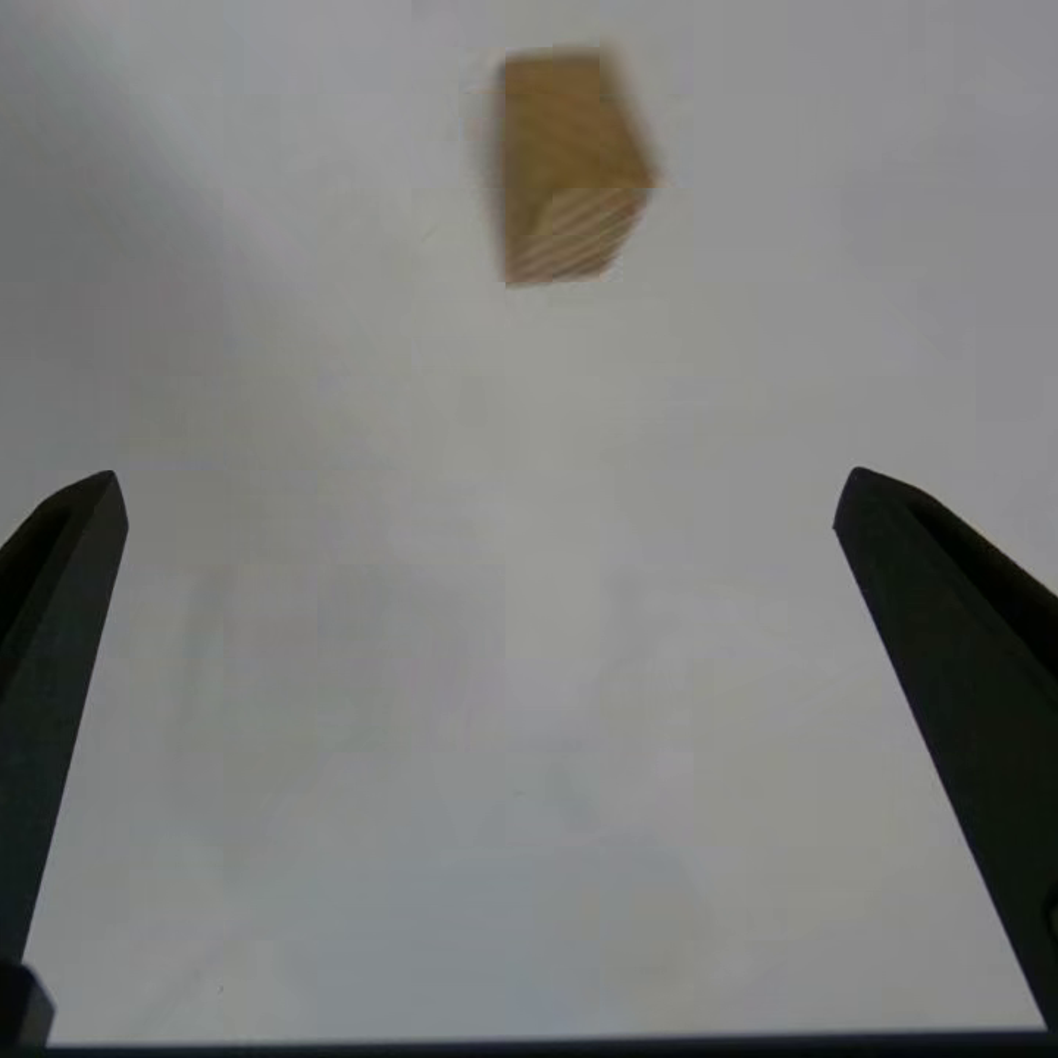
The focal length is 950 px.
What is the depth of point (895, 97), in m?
0.235
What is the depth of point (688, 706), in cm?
30.1
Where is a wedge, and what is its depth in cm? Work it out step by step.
Pixel: (570, 165)
Edges: (492, 172), (653, 157)
Apparent size = sqrt((653 - 492)**2 + (172 - 157)**2) = 162 px
Real size ~ 3.6 cm
Depth = focal length * real size / apparent size = 950 * 3.6 / 162 = 21.1 cm
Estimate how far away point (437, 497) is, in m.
0.242
